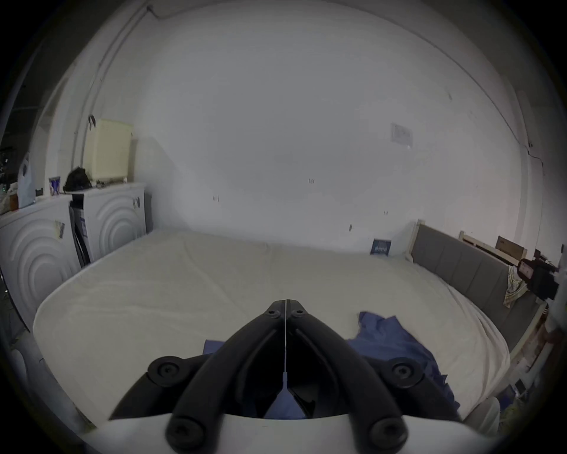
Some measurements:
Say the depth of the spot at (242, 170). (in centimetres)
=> 107 cm
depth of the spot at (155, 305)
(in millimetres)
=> 405 mm
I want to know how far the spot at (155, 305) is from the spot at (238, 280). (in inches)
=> 13 in
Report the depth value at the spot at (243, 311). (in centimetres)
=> 49 cm
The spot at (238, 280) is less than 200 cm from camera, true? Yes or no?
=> Yes
